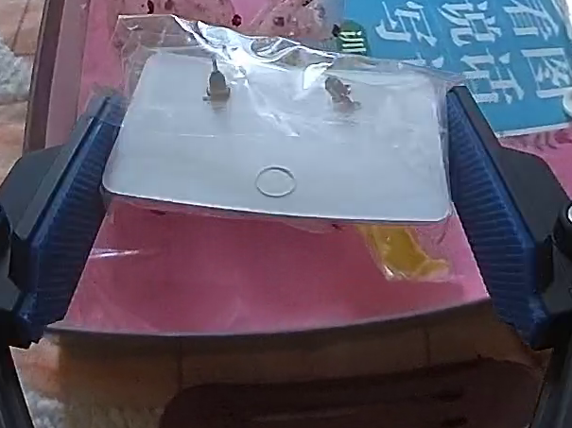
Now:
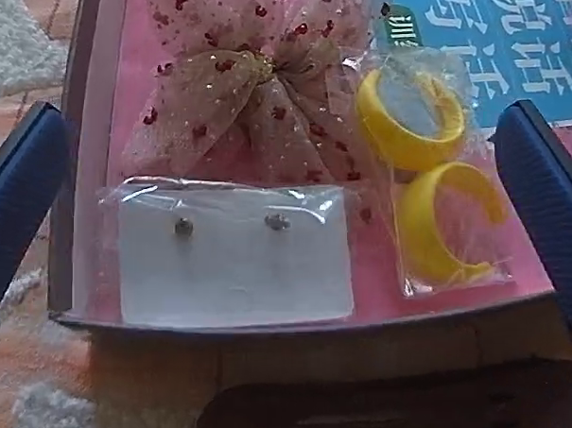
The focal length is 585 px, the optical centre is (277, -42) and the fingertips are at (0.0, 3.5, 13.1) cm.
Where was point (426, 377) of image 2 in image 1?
[379, 377]
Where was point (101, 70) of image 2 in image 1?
[64, 85]
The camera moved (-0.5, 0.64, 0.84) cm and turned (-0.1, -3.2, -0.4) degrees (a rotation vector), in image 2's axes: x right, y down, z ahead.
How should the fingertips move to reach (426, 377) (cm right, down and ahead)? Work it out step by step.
Match in image 1: (379, 377)
Lens distortion: too large to triangulate
Depth ≈ 13.0 cm
Right of the camera ≈ 4.2 cm
Down from the camera ≈ 11.9 cm
From the fingertips = (right, down, depth) − fingertips = (4.2, 11.9, 13.0) − (0.0, 3.5, 13.1) = (4.2, 8.4, -0.1) cm
Would closing now pinch that exact spot? no
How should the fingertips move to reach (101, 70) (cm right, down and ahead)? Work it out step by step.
Match in image 1: (64, 85)
Lens distortion: too large to triangulate
Depth ≈ 18.4 cm
Right of the camera ≈ -5.8 cm
Down from the camera ≈ 3.7 cm
From the fingertips = (right, down, depth) − fingertips = (-5.8, 3.7, 18.4) − (0.0, 3.5, 13.1) = (-5.8, 0.2, 5.3) cm
Would closing now pinch that exact spot? no
